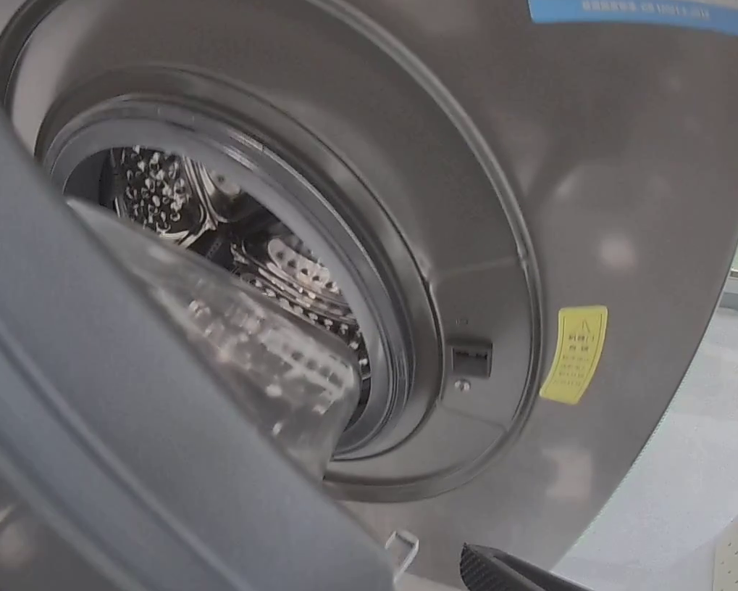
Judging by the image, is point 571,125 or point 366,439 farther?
point 366,439

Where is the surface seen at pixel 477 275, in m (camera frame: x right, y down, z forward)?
(0.044, -0.008, 0.158)

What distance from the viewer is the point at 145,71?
0.142 meters

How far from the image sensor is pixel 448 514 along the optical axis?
0.966 ft

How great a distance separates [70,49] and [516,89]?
0.661 ft

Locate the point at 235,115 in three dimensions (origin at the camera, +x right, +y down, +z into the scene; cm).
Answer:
(-5.3, -7.8, 14.8)

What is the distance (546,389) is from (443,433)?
8.2cm

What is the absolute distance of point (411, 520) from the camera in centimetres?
32.9

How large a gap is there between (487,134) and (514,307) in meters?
0.071

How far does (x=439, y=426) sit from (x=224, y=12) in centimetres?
23.7

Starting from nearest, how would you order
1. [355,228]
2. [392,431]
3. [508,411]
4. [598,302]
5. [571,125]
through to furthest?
[571,125] → [598,302] → [355,228] → [508,411] → [392,431]

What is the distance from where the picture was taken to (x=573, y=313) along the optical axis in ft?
0.480

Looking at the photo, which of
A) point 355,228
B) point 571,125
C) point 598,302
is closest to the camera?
point 571,125

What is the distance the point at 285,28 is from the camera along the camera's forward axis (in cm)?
11.7

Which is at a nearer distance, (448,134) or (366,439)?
(448,134)

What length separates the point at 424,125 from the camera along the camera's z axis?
0.127 m

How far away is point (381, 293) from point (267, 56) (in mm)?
111

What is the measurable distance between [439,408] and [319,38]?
193 mm

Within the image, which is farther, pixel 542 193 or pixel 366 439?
pixel 366 439

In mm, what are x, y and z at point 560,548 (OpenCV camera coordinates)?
(174, 202, 269)

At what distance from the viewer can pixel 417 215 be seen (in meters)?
0.152

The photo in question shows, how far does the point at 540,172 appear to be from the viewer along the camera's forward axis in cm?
12.1

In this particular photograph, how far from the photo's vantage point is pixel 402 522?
1.116ft
